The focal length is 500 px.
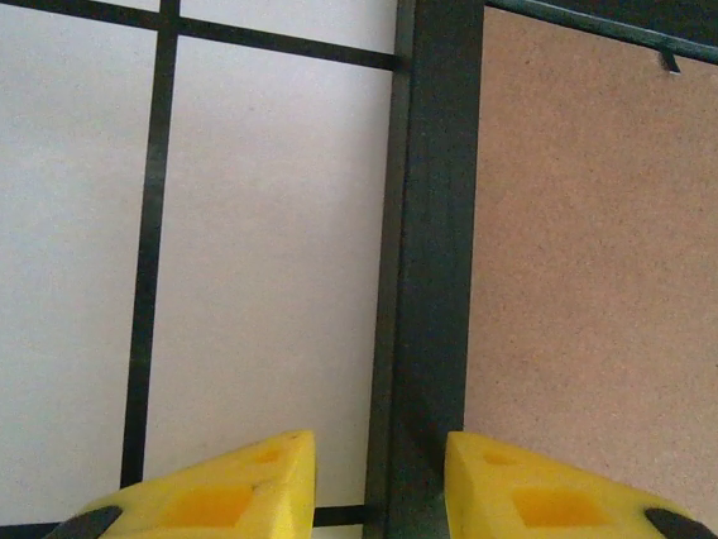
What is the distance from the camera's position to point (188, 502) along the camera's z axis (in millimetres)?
71

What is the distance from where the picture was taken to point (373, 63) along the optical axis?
0.112 metres

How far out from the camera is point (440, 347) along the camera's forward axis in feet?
0.330

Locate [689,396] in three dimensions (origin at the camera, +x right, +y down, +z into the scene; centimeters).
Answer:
(8.1, 3.1, 11.9)

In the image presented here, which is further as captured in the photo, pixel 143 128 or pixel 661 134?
pixel 661 134

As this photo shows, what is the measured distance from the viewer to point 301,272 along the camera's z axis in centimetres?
10.5

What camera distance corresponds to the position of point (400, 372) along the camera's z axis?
9.8 cm

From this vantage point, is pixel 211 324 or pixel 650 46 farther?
pixel 650 46

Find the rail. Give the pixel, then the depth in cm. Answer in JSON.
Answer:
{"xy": [434, 220], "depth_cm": 10.2}

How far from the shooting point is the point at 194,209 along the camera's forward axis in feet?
0.331

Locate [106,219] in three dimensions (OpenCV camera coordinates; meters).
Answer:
(-0.048, -0.010, 0.097)

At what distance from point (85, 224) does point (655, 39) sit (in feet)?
0.452

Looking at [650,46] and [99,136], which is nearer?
[99,136]

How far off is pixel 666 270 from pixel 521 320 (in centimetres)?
4.3

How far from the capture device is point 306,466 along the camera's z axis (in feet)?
0.276

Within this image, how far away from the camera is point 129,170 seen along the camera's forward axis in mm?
99

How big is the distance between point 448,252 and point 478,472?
4.5 cm

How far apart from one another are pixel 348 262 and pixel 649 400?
79 mm
